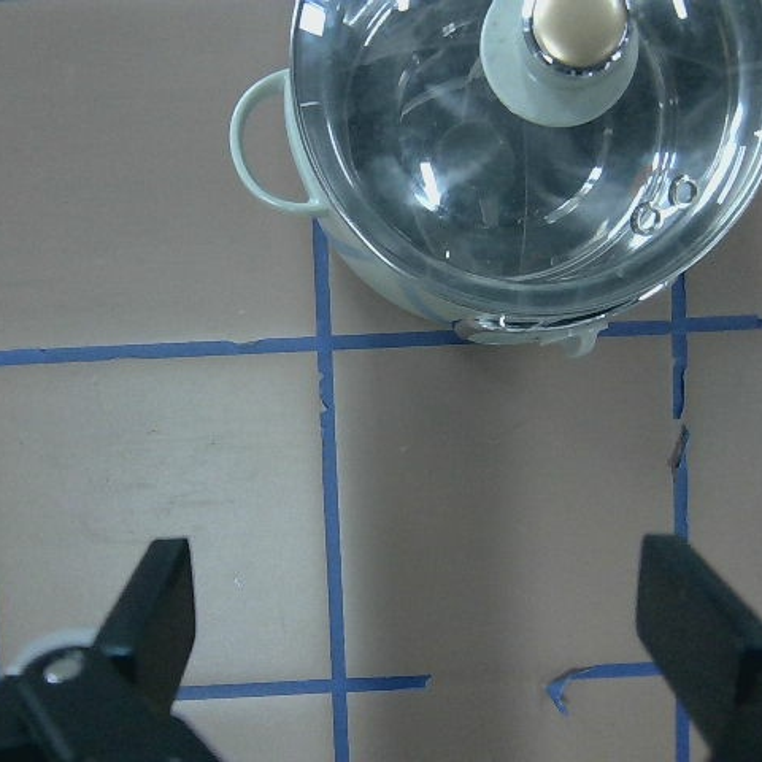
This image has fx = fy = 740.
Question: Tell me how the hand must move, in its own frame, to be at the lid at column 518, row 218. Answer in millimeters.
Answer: right 74 millimeters, up 73 millimeters, forward 298 millimeters

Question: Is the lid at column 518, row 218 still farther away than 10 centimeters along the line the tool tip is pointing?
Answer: yep

